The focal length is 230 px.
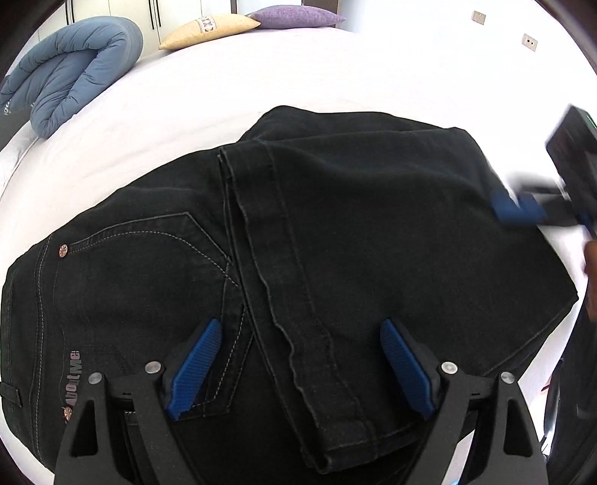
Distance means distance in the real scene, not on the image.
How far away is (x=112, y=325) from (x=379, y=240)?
181 millimetres

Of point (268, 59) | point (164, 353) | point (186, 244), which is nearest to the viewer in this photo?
point (164, 353)

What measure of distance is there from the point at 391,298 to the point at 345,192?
6.8 centimetres

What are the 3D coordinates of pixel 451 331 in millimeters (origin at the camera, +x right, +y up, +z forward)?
(93, -53, 110)

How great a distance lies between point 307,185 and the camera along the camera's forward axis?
0.446ft

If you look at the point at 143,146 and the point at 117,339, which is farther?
the point at 143,146

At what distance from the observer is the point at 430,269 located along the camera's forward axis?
0.411 feet

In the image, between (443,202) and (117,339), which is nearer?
(117,339)

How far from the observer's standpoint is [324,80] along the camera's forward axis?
31.6 cm

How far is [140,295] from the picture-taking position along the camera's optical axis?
0.118 m

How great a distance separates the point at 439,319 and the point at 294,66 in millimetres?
467

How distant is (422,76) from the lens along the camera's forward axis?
390mm

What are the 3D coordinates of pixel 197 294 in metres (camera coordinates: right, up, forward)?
(-0.058, -0.029, 0.121)

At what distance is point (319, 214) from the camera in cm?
13.4

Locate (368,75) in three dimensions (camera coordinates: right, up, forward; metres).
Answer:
(0.134, 0.325, 0.347)

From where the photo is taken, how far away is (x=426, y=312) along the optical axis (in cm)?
11.5

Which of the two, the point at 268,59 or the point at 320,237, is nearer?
the point at 320,237

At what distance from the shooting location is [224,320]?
0.116m

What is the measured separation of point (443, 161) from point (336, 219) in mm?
114

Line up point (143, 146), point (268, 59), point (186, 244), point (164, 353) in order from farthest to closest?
point (268, 59) → point (143, 146) → point (186, 244) → point (164, 353)

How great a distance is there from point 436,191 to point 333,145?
0.262 ft

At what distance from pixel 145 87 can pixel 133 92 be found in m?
0.032

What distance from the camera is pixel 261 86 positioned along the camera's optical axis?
0.979 ft
